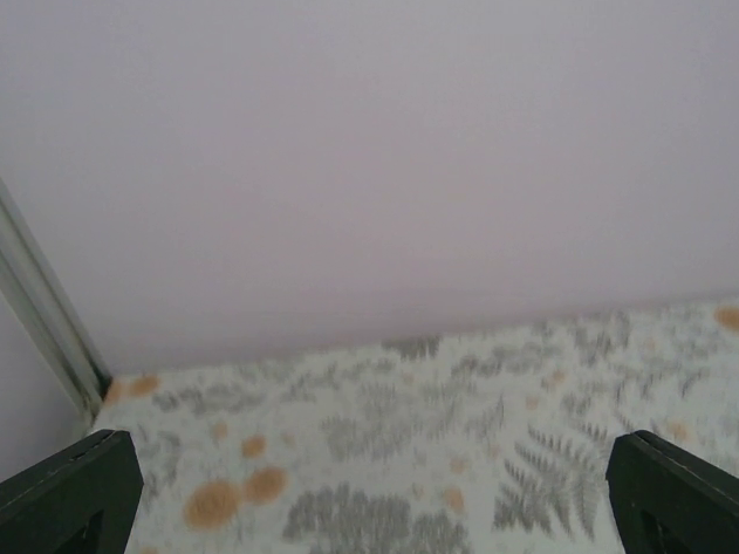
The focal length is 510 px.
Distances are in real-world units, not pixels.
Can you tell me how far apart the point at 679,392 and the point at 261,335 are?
1.226 ft

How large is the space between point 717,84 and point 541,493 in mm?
330

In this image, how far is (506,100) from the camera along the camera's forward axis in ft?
1.237

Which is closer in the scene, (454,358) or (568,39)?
(568,39)

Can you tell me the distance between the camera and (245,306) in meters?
0.477

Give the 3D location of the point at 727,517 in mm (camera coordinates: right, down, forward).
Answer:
(46, 31, 65)

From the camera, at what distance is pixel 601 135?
399mm

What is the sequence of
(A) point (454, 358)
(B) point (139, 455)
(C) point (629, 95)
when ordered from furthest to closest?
(A) point (454, 358) > (B) point (139, 455) > (C) point (629, 95)

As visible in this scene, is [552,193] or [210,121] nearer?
[210,121]

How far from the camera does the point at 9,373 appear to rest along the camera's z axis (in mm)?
414

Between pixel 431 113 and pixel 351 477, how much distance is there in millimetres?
281

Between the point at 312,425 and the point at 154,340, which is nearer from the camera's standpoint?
the point at 312,425

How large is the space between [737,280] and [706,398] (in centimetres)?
15.8

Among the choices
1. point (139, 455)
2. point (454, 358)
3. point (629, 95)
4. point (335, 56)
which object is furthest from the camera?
point (454, 358)

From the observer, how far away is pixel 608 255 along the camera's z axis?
0.470 metres

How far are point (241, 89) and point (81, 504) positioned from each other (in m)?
0.334

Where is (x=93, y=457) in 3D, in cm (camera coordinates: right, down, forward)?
(-4.6, 3.0, 8.3)

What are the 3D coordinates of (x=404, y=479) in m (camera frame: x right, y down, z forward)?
(0.026, 0.151, 0.377)

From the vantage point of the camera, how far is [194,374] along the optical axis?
487 millimetres

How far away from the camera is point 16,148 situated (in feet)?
1.243

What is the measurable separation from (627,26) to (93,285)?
47.9 centimetres

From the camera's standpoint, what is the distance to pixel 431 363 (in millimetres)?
471

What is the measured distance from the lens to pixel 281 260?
45.1 cm
